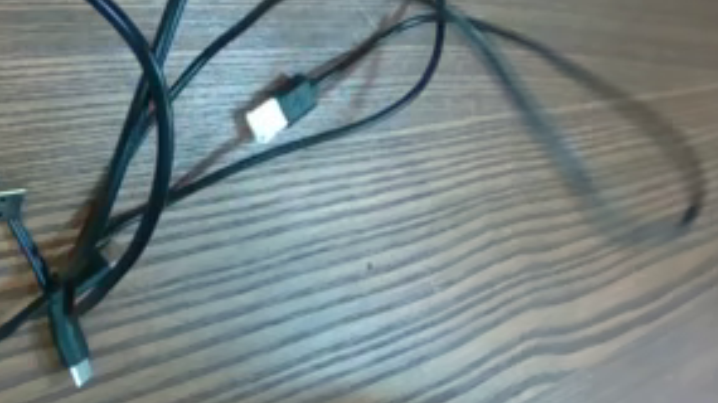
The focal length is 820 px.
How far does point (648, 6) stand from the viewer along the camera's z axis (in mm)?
497

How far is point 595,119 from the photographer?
0.463m

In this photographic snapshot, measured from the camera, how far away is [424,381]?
37.5 cm

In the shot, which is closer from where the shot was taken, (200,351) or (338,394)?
(200,351)

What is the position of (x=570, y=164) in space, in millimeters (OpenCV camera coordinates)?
(111, -20, 448)

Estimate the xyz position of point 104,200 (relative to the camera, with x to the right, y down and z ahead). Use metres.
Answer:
(-0.081, 0.000, 0.252)

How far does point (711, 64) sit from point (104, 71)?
44.4 centimetres

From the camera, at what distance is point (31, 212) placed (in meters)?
0.236

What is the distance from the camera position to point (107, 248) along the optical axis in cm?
25.4

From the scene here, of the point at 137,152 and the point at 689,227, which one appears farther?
the point at 689,227

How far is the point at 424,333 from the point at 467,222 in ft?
0.183

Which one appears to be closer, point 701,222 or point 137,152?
point 137,152

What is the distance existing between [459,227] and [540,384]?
11.4 centimetres

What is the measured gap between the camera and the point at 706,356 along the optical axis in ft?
1.952

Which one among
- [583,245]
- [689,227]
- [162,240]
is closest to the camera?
[162,240]

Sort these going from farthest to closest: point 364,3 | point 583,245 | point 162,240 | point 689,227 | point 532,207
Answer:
point 689,227, point 583,245, point 532,207, point 364,3, point 162,240

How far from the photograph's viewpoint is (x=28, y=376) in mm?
239

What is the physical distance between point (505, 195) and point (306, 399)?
0.149 m

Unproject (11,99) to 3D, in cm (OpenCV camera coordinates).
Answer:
(-10.1, -3.0, 22.8)

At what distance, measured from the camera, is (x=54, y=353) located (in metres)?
0.245

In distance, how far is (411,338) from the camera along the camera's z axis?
0.367 meters

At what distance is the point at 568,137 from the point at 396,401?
173 millimetres

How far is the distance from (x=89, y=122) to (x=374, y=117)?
0.421 ft
